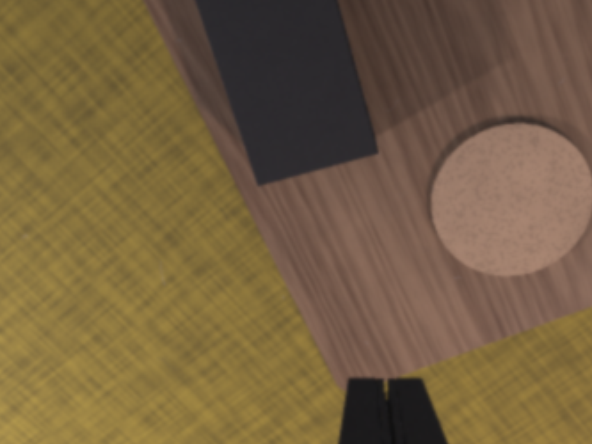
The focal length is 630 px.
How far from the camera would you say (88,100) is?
37.2 centimetres

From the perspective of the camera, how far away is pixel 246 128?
1.076 feet

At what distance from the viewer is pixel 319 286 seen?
1.314ft

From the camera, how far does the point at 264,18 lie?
307mm

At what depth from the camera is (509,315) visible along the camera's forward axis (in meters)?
0.40

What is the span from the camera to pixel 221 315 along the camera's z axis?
1.366 feet

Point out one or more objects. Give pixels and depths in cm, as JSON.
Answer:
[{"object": "box", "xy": [272, 16], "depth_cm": 30.6}, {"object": "coaster", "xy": [512, 199], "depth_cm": 36.6}]

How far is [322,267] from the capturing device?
1.298 feet

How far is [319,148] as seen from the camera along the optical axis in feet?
1.08
